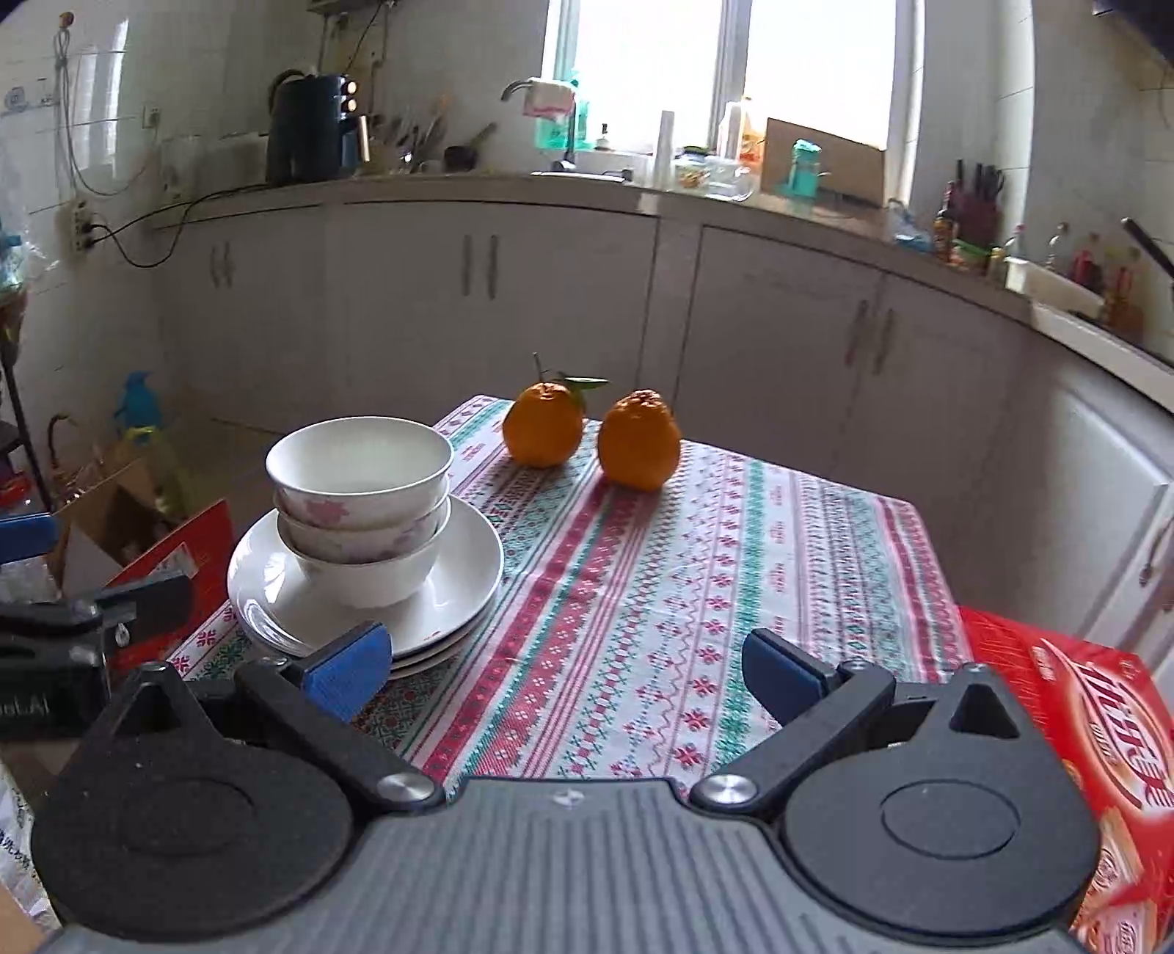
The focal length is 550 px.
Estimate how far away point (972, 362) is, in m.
0.89
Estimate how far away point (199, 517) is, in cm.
72.7
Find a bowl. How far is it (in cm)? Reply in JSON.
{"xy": [348, 472], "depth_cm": 32.9}
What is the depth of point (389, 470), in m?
0.34
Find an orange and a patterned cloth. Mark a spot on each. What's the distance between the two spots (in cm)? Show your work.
Orange: pixel (637, 435), depth ≈ 48.4 cm
Patterned cloth: pixel (601, 664), depth ≈ 33.8 cm
Gap across the image ≈ 16.8 cm
Depth gap = 48.4 - 33.8 = 14.6 cm
Total distance = √(gap across the image² + depth gap²) = √(16.8² + 14.6²) = 22.3 cm
